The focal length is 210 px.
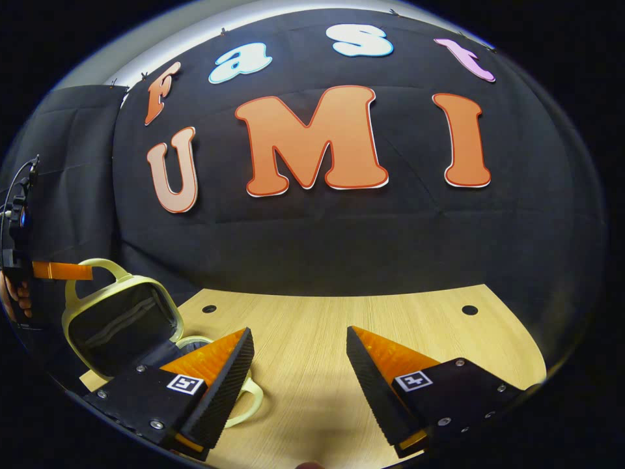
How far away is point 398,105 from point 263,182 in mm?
402

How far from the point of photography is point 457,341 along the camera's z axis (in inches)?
13.61

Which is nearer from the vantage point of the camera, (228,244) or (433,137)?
(433,137)

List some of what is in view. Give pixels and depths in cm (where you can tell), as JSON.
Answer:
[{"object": "wooden table", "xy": [327, 319], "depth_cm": 53.0}, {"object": "pale yellow suitcase lid", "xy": [121, 319]}]

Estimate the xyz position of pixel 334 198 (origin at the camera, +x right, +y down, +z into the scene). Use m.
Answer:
(0.052, -0.094, 0.485)

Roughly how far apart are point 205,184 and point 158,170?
9.51 inches

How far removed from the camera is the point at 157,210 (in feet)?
1.960

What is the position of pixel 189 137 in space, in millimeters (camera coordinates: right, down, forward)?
(-360, -338, 487)

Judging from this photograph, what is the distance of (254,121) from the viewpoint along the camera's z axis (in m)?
0.444

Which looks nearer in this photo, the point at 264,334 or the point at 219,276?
the point at 264,334

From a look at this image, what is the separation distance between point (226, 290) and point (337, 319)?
415mm

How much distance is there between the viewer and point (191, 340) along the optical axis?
361 mm

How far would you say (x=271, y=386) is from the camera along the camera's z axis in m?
0.309

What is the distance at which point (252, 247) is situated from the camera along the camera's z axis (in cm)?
58.4

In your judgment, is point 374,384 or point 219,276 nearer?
point 374,384

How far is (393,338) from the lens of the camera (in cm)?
42.0

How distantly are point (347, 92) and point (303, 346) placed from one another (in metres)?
0.688

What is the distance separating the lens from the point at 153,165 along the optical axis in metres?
0.551
